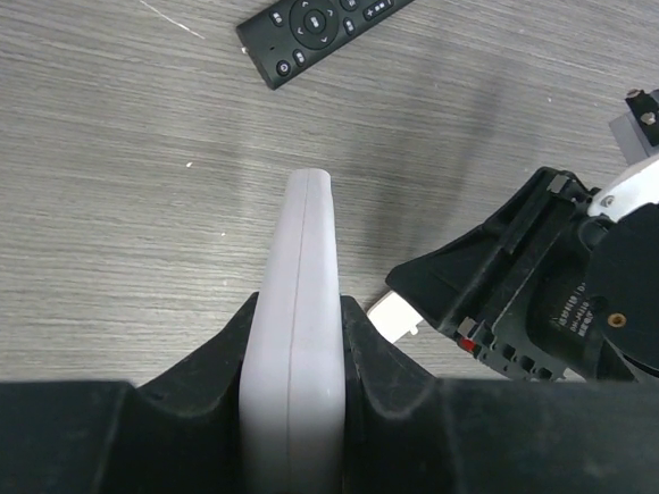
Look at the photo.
[request] camera to the surface at [309, 262] distance pls
Roughly is fine.
[reply] About 11 cm
[request] How far into the scene is the surface at [122, 68], counting from the camera? Roughly is fine.
[reply] About 26 cm
[request] What distance is the surface at [65, 236] from the camera at? Roughly is fine.
[reply] About 26 cm
[request] From where this photo was taken, how far away is the surface at [386, 256]? Roughly is fine.
[reply] About 34 cm
[request] Out of the surface at [486, 3] and the surface at [575, 428], which one is the farther away?
[reply] The surface at [486, 3]
[request] How much is the distance from the surface at [575, 428] to the surface at [122, 68]? Roughly is fine.
[reply] About 28 cm
